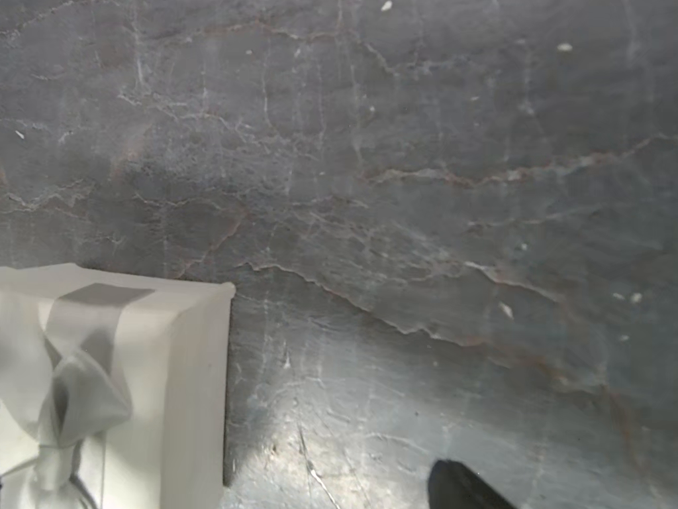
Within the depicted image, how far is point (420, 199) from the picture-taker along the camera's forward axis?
0.464 feet

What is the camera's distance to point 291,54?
0.143 m

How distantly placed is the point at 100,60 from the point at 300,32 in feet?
0.258

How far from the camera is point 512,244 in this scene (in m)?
0.139

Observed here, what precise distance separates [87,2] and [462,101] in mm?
140

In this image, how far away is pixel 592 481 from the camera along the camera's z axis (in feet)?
0.465

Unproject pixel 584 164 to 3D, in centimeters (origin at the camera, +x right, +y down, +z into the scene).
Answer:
(6.0, -2.2, 13.6)

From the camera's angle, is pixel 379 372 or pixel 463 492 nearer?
pixel 463 492

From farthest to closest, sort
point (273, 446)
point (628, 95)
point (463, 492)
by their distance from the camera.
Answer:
1. point (273, 446)
2. point (628, 95)
3. point (463, 492)

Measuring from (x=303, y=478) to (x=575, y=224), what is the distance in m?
0.106

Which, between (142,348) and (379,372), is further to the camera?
(379,372)

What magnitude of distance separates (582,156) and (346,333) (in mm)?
76

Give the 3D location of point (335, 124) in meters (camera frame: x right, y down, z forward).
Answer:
(-0.002, -0.038, 0.143)

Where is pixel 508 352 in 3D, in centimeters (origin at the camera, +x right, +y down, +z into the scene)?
(4.4, 2.5, 14.2)

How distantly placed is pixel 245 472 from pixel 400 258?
0.087 m

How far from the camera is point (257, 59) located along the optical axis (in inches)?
5.68

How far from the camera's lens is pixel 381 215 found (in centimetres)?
14.3

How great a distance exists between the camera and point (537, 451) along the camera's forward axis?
0.469 ft

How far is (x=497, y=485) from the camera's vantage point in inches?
5.71

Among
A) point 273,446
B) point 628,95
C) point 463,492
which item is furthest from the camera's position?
point 273,446

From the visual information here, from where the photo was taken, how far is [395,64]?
0.139 metres

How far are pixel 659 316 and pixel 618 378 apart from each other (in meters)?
0.017

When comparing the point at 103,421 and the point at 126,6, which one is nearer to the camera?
the point at 103,421
